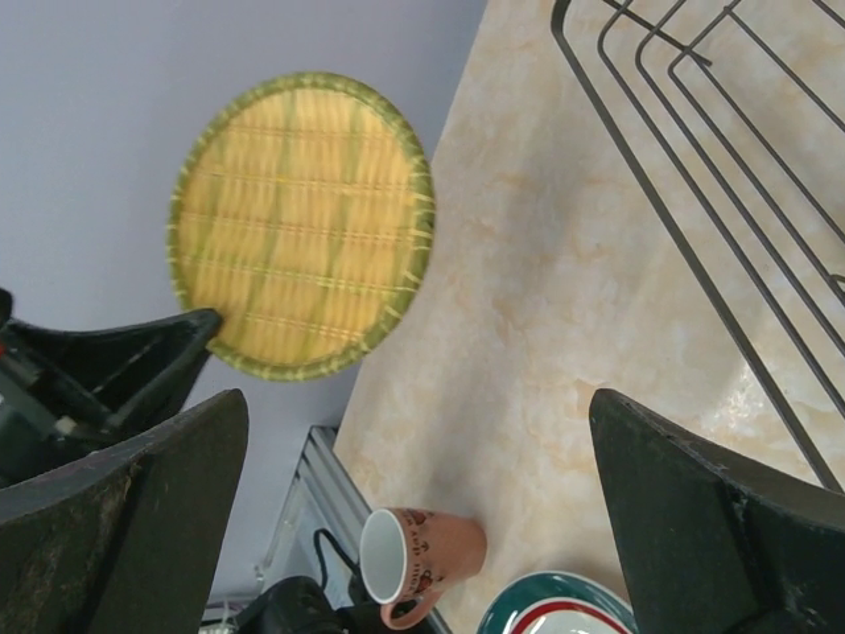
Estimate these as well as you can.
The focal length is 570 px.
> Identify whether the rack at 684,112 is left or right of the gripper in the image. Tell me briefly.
The answer is right.
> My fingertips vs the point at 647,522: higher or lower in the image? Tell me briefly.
The fingertips are higher in the image.
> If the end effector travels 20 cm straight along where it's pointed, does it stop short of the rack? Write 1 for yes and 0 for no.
1
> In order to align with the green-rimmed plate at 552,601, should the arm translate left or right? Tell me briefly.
The answer is right.
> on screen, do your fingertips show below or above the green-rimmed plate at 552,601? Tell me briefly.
The fingertips appear above the green-rimmed plate at 552,601 in the 2D image.
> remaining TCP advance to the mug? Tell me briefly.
About 6.6 cm.
